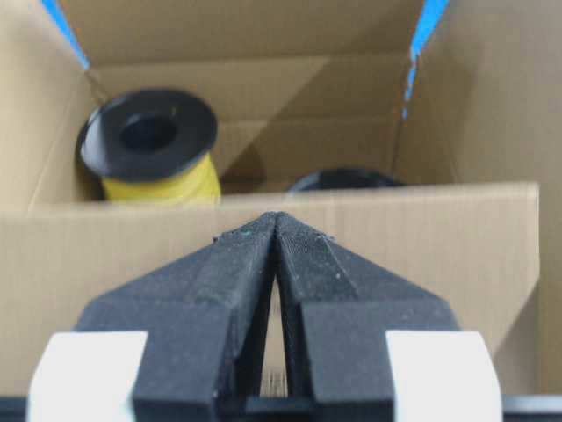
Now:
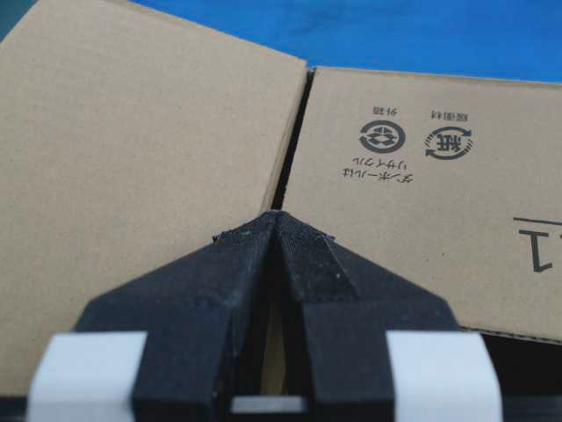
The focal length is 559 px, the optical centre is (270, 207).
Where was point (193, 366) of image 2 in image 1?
on the gripper
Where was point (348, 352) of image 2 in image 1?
on the gripper
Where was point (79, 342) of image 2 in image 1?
on the gripper
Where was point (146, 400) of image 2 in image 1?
on the gripper
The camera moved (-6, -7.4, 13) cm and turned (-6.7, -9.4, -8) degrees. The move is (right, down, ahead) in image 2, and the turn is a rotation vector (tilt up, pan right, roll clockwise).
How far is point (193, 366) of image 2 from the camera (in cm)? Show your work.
Same point in image 1: it moves with the camera, so can't triangulate
Depth by eye ≈ 6.5 cm
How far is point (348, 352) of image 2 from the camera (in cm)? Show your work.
Same point in image 1: it moves with the camera, so can't triangulate
Depth by eye ≈ 6.8 cm
